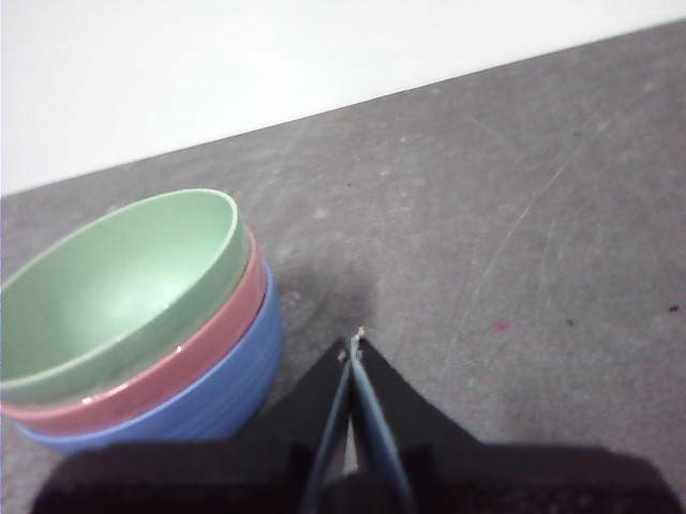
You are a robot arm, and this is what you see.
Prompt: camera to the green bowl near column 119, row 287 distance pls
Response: Approx. 0.319 m

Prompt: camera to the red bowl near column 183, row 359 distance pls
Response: Approx. 0.212 m

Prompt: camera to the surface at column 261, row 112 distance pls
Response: Approx. 0.783 m

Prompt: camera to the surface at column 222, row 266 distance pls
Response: Approx. 0.226 m

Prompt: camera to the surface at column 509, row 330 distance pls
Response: Approx. 0.282 m

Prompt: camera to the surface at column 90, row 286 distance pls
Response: Approx. 0.311 m

